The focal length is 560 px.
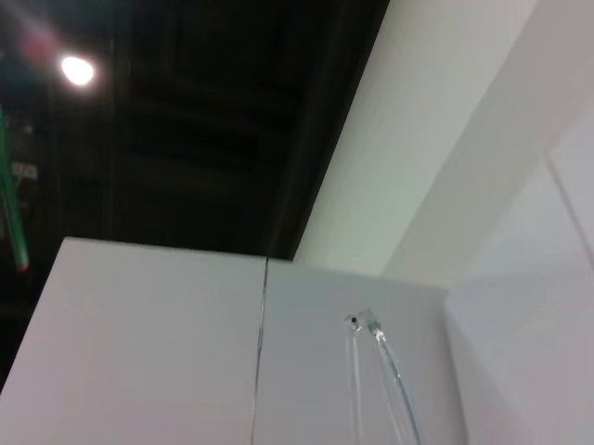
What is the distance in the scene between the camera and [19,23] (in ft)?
9.894

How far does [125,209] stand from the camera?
393.6 cm

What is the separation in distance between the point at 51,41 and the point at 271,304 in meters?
2.648

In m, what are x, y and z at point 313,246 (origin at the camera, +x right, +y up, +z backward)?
(0.053, -0.118, -2.976)

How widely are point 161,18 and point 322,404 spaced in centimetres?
257.0

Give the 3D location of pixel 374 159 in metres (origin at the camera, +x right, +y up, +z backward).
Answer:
(0.274, 0.247, -2.159)

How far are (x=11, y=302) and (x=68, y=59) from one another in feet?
7.700

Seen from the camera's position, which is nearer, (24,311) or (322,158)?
(322,158)

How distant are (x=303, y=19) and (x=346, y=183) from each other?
993 millimetres

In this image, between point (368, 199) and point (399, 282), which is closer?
point (399, 282)

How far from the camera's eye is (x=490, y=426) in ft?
3.024

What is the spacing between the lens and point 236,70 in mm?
3173

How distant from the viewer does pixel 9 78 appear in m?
3.244

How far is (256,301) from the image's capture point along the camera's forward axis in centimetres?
107.0

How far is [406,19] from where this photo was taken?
214.1 cm

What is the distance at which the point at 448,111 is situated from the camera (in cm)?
155.1

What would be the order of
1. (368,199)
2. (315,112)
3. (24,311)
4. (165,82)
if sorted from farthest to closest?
(24,311)
(165,82)
(315,112)
(368,199)

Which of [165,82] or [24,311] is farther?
[24,311]

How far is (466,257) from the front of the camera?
4.179ft

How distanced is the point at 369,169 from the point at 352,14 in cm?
67.0

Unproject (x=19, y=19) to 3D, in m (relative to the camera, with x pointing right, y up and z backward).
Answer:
(-1.504, 1.082, -2.999)

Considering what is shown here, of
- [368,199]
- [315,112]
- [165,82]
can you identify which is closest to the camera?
[368,199]

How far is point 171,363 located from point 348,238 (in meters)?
1.434
